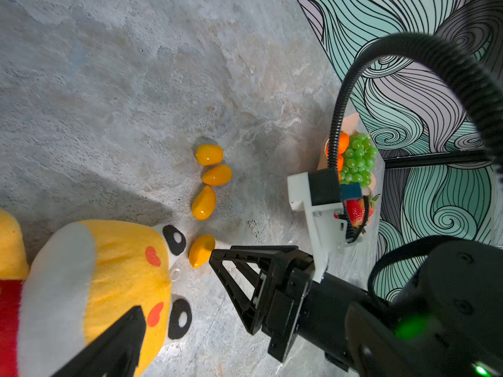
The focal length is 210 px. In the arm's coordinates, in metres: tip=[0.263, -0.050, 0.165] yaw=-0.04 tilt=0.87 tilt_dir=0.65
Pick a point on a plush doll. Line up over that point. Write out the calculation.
Plush doll: pixel (25, 317)
Going straight down, the gripper lands at: (164, 270)
Error right in the picture ≈ -0.073 m
Error up in the picture ≈ -0.011 m
Picture right, in the arm's axes = (cos(yaw), sin(yaw)) = (cos(-0.04), sin(-0.04)) = (0.999, -0.040)
Picture up, in the arm's axes = (-sin(yaw), cos(yaw)) = (0.040, 0.999)
Move = error right × picture right + error up × picture up = -0.073 × (0.999, -0.040) + (-0.011) × (0.040, 0.999) = (-0.073, -0.008) m
New position = tip + move = (0.263, -0.050) + (-0.073, -0.008) = (0.190, -0.058) m
Length of the move = √((-0.073)² + (-0.008)²) = 0.073 m
Lined up before moving (within 0.02 m)? 0.073 ≥ 0.02, so no
